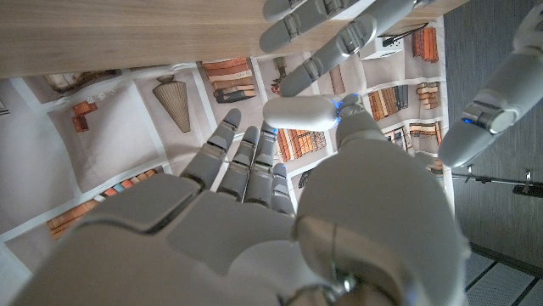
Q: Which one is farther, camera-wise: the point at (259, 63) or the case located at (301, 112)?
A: The point at (259, 63)
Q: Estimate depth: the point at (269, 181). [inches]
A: Approximately 5.3 in
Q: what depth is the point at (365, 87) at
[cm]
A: Approximately 70.6 cm
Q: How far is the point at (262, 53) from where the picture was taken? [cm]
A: Approximately 53.9 cm
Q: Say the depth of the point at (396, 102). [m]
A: Approximately 0.759 m
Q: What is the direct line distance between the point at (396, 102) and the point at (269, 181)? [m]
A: Approximately 0.828 m
